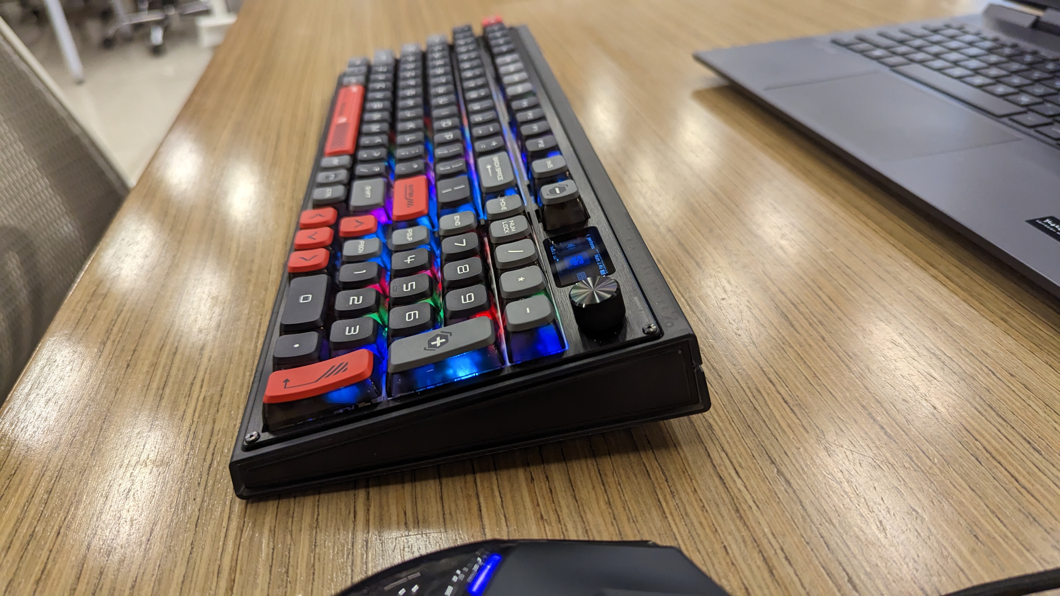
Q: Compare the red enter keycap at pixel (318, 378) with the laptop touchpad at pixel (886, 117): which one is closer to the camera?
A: The red enter keycap is closer to the camera.
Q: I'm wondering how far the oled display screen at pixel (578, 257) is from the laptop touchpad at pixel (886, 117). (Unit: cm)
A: About 17.3 cm, straight-line.
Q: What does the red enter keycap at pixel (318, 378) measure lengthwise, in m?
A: Best guess, 0.033 m.
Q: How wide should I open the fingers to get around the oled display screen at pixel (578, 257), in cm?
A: About 2.0 cm.
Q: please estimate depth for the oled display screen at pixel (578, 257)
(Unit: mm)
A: I'd say 237 mm.
